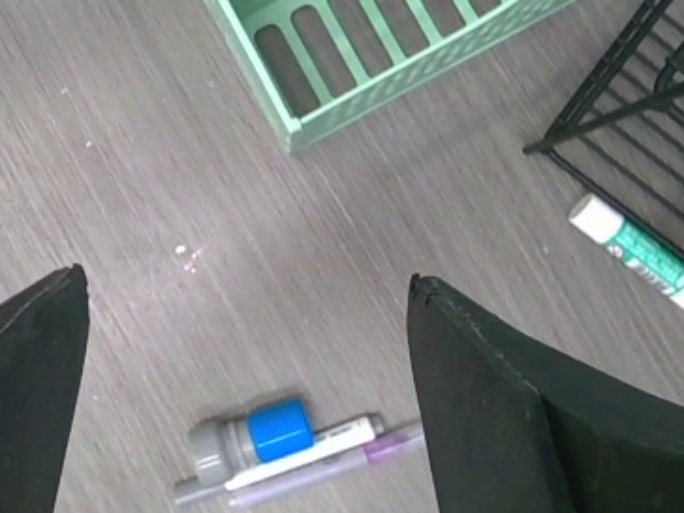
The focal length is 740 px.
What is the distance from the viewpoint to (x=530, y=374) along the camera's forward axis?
0.095 m

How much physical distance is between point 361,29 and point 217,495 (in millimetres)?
274

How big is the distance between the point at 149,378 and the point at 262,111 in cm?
16.4

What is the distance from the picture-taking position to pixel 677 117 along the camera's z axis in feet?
1.003

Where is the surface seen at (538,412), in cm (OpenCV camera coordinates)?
(2.1, 1.7, 8.4)

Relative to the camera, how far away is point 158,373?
1.352 ft

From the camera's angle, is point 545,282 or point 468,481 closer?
point 468,481

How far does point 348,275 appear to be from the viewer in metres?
0.420

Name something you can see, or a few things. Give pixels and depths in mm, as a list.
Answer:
- blue-capped tube [265,433]: 390 mm

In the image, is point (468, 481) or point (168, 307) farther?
point (168, 307)

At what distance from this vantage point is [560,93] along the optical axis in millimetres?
428

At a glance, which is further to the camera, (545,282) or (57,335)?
(545,282)

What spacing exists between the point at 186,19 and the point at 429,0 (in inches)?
5.49

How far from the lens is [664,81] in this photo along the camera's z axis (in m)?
0.290

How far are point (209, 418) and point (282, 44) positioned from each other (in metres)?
0.216

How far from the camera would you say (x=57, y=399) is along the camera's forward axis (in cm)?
12.4

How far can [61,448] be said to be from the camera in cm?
12.8

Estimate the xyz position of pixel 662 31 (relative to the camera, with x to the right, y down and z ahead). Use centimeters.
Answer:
(18.0, -12.8, 42.7)
